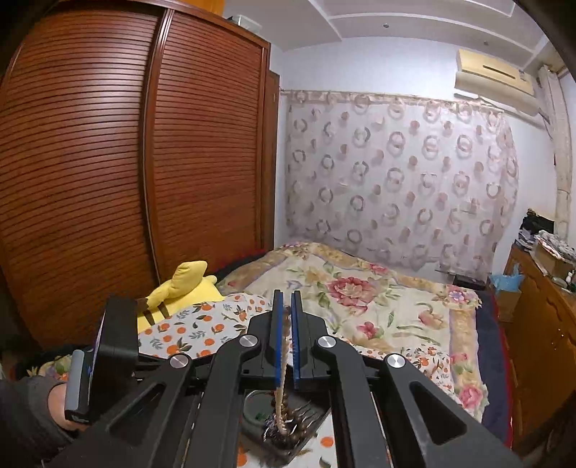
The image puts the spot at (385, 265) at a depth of 1.99 meters.
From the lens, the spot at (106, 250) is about 0.65 meters away.
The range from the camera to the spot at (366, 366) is 0.07 meters.
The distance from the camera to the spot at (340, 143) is 1.88 meters.
